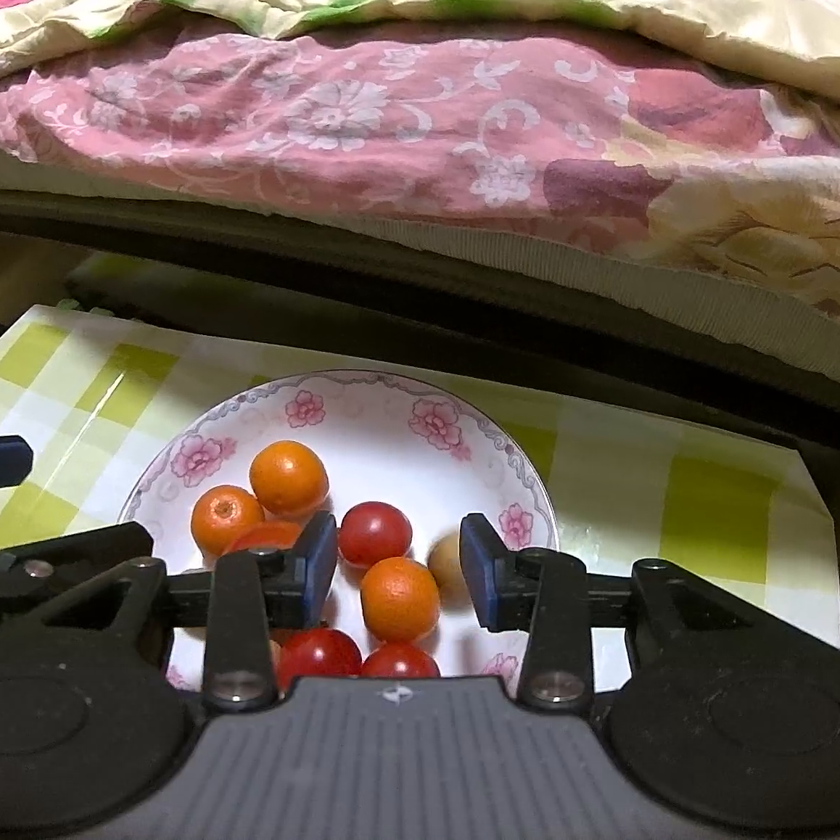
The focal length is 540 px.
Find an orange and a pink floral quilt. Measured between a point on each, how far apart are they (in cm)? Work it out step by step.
Orange: pixel (398, 589), depth ≈ 18.0 cm
Pink floral quilt: pixel (595, 141), depth ≈ 16.5 cm
Offset across the image ≈ 17.1 cm
Depth offset = 18.0 - 16.5 = 1.5 cm
Total distance = √(offset across the image² + depth offset²) = √(17.1² + 1.5²) = 17.2 cm
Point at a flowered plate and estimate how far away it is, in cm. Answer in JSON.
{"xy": [390, 439], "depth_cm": 24.6}
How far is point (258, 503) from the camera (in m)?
0.221
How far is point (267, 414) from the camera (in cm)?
24.9
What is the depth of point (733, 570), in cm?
19.6
